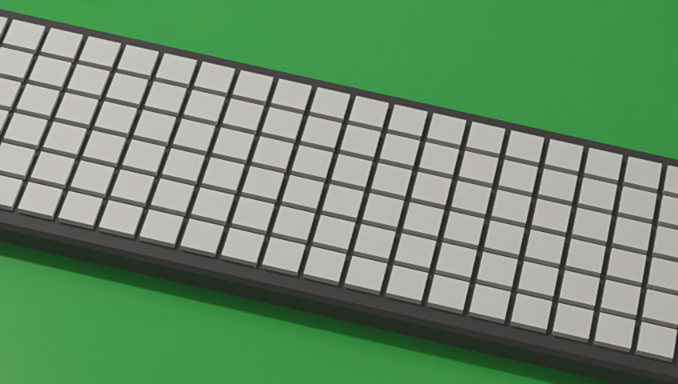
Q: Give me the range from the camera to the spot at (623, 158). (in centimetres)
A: about 105.6 cm
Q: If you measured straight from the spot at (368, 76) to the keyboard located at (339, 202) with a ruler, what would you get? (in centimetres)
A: about 9.8 cm
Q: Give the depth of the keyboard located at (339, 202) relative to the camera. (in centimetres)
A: about 102.1 cm
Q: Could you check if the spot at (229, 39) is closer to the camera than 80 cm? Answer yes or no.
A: no
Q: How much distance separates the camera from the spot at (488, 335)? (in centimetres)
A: about 98.4 cm
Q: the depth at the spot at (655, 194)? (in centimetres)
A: about 104.0 cm
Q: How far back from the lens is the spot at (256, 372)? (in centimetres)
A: about 97.9 cm
